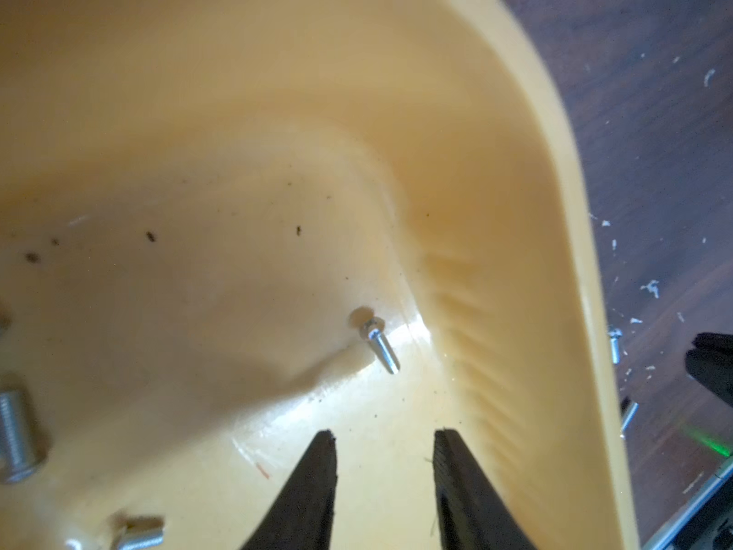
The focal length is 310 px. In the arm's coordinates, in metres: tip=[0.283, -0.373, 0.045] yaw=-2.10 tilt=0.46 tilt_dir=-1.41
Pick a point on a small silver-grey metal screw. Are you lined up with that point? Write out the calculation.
Small silver-grey metal screw: at (22, 455)
Where the gripper would land: (356, 397)
Offset right in the picture: about -0.096 m
Offset up in the picture: about 0.005 m (measured in the arm's xy plane; from this camera angle, the point appears below the landing spot)
Picture right, in the arm's axes = (cos(yaw), sin(yaw)) = (cos(-2.10), sin(-2.10)) = (-0.505, -0.863)
Picture up, in the arm's axes = (-sin(yaw), cos(yaw)) = (0.863, -0.505)
Move = offset right * picture right + offset up * picture up = -0.096 * (-0.505, -0.863) + 0.005 * (0.863, -0.505) = (0.053, 0.080) m
New position = tip + move = (0.283, -0.373) + (0.053, 0.080) = (0.336, -0.293) m
Distance to move = sqrt(0.053^2 + 0.080^2) = 0.096 m
Lined up (within 0.02 m)? 0.096 >= 0.02, so no
